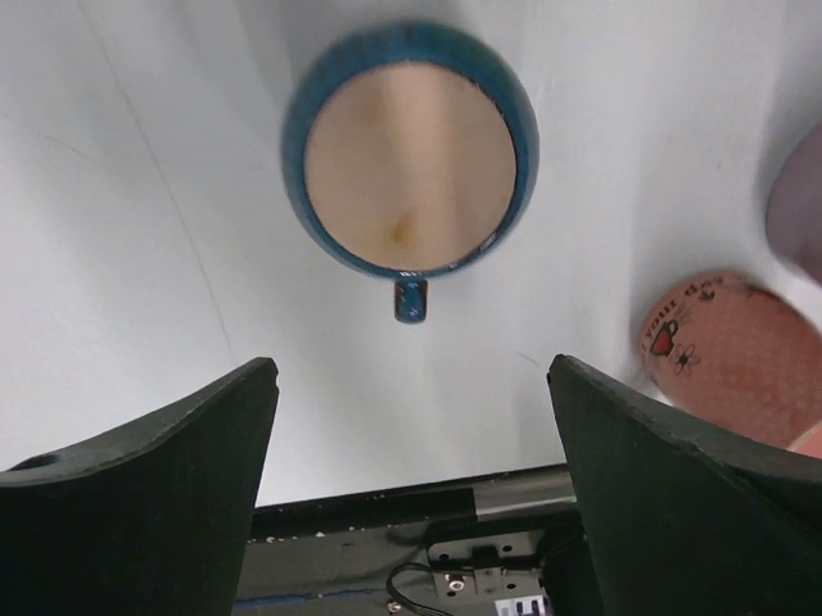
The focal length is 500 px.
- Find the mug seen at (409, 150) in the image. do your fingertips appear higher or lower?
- Lower.
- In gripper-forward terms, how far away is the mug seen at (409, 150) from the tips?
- 4.0cm.
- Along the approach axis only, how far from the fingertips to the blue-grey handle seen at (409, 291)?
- 3.9cm.
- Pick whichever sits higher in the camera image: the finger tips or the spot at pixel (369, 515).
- The finger tips.
